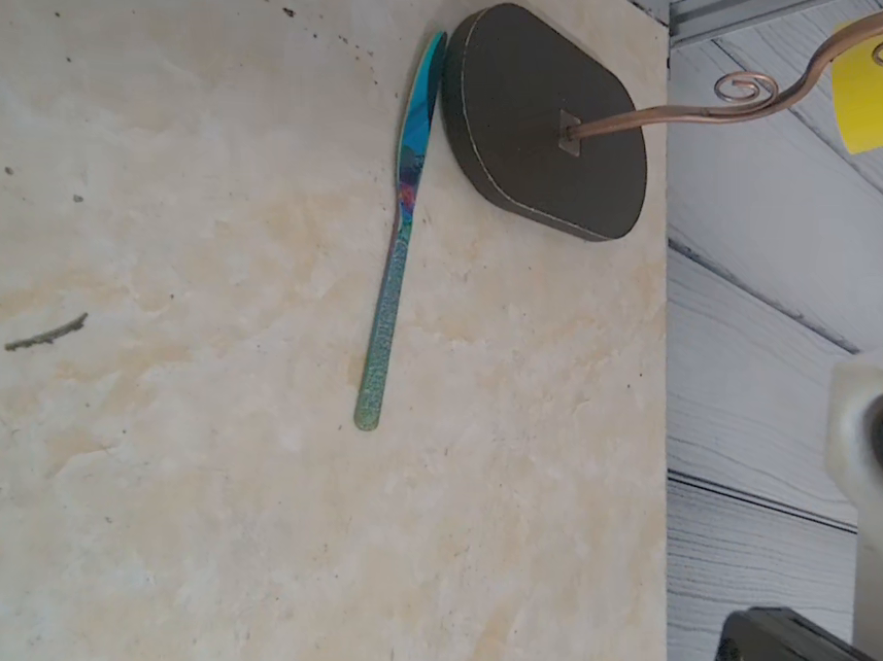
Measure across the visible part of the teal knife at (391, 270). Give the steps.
Physical size ~ 21.7 cm
Edge pixels: (363, 430), (432, 38)
Apparent size = sqrt((432 - 363)**2 + (430 - 38)**2) = 398 px
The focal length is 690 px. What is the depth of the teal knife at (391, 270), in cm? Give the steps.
Depth = focal length * physical size / apparent size = 690 * 21.7 / 398 = 37.6 cm
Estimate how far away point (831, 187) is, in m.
0.621
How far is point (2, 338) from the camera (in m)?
0.248
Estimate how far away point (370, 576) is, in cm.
38.3
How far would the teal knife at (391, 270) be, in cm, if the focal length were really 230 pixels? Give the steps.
Depth = focal length * physical size / apparent size = 230 * 21.7 / 398 = 12.5 cm
